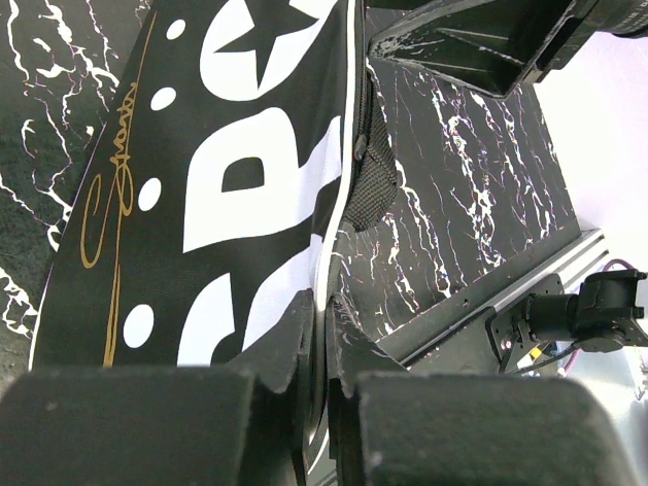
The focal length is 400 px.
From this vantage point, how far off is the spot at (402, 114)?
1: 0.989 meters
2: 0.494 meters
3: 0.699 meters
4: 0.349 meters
2
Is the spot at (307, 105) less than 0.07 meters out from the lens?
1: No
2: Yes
1
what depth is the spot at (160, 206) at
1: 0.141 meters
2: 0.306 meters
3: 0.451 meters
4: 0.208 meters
4
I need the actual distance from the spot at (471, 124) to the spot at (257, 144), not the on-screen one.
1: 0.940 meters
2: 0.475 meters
2
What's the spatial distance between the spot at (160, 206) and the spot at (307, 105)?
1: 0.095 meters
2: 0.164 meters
1
